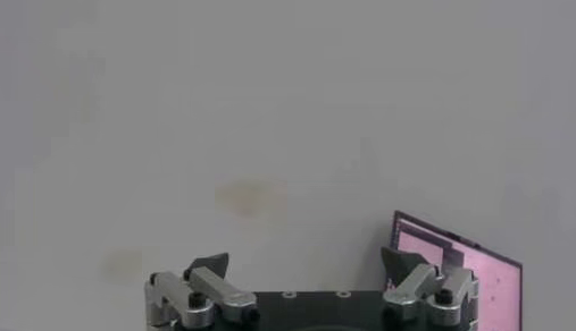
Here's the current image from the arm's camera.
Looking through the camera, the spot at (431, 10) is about 76cm away.
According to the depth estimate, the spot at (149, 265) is 62cm from the camera.
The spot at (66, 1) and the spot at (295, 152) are 44cm apart.
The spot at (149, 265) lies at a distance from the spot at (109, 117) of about 25cm.
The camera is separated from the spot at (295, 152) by 69cm.
